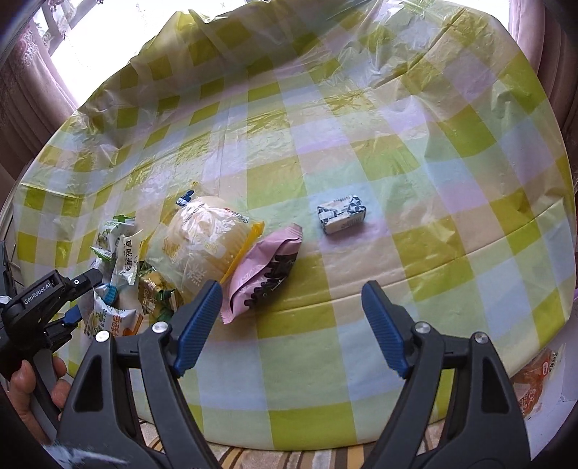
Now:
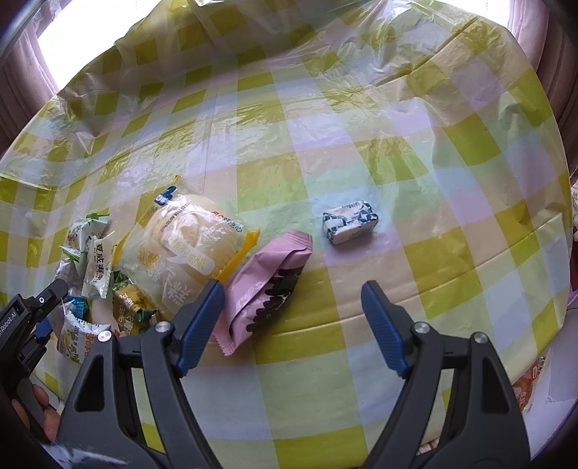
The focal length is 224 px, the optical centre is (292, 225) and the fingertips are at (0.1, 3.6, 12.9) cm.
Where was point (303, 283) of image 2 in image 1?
[299, 268]
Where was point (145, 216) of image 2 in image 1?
[168, 216]
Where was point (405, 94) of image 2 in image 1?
[401, 94]
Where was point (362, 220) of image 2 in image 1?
[351, 212]
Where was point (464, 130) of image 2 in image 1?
[458, 123]
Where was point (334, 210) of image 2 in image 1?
[327, 204]
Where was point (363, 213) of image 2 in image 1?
[352, 206]
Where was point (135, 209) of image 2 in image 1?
[159, 211]
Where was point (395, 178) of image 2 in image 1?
[387, 173]
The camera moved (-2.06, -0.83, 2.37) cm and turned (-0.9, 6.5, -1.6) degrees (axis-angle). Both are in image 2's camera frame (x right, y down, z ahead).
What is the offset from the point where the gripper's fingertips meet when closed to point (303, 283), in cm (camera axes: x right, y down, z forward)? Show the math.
In image 1: (299, 268)
Lens distortion: small
With the camera's turn undone = (299, 268) rotated by (0.9, -6.5, 1.6) degrees = (272, 264)
Shift in x = 272 - 303 = -31 px
Pixels from centre = 272 - 292 = -20 px
Depth = (focal length * move right - pixels from centre * move ahead) / shift = (224 * (-2.06) - (-20) * 2.37) / (-31) = (-461.44 - (-47.4)) / (-31) = -414.04 / (-31) = 13.4 cm
Right of the camera = (x - centre x) * depth / focal length = (303 - 292) * 13.4 / 224 = 0.7 cm
Down from the camera = (y - centre y) * depth / focal length = (283 - 225) * 13.4 / 224 = 3.5 cm
Offset = (right, down, depth) - fingertips = (0.7, 3.5, 13.4) - (0.1, 3.6, 12.9) = (0.6, -0.1, 0.5) cm
Would closing now pinch that exact spot? yes
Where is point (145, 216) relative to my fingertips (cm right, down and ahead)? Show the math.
In image 1: (168, 216)
Lens distortion: too large to triangulate
Depth ≈ 14.1 cm
Right of the camera ≈ -11.0 cm
Down from the camera ≈ -0.6 cm
Offset = (right, down, depth) - fingertips = (-11.0, -0.6, 14.1) - (0.1, 3.6, 12.9) = (-11.1, -4.2, 1.2) cm
Would closing now pinch that exact spot? no
